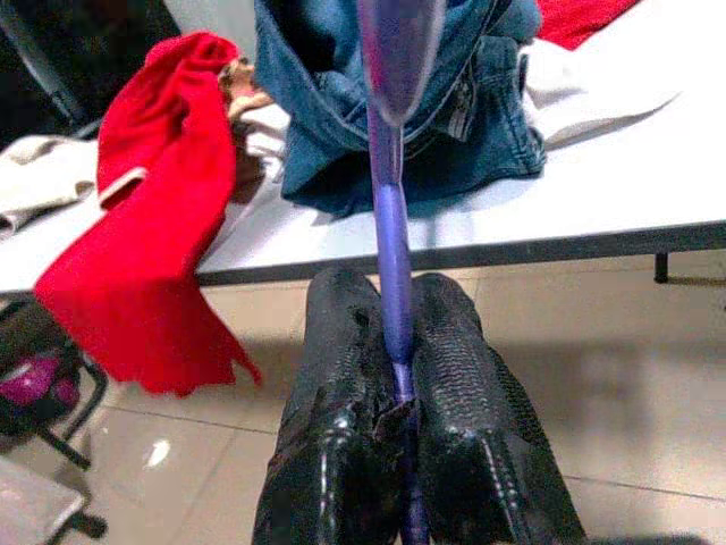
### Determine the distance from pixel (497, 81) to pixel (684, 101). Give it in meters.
0.127 meters.

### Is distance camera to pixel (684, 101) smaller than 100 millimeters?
No.

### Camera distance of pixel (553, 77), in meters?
0.344 meters.

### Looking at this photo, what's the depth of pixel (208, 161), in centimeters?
42.5 centimeters.

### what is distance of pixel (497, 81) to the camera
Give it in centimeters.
26.7 centimeters.

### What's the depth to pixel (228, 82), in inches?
17.8 inches.

